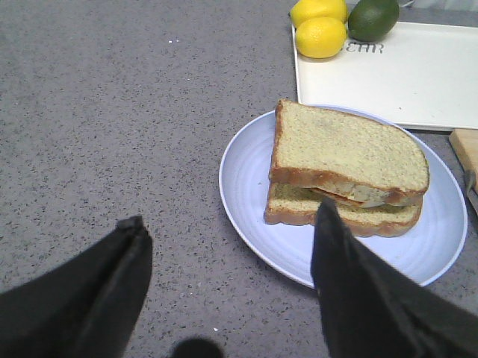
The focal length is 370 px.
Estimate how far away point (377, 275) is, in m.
0.081
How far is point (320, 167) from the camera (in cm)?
30.4
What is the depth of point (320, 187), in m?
0.310
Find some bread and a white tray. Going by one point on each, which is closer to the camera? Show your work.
Bread: at (361, 159), depth ≈ 32.2 cm
White tray: at (415, 80), depth ≈ 51.6 cm
Depths: 32.2 < 51.6
Closer to the camera: bread
